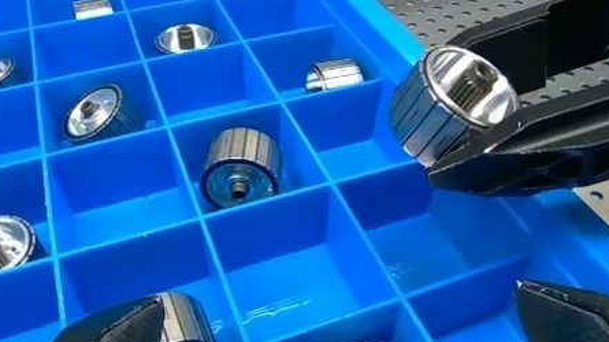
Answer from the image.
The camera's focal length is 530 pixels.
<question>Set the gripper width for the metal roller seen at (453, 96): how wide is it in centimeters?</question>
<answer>about 3.2 centimetres</answer>
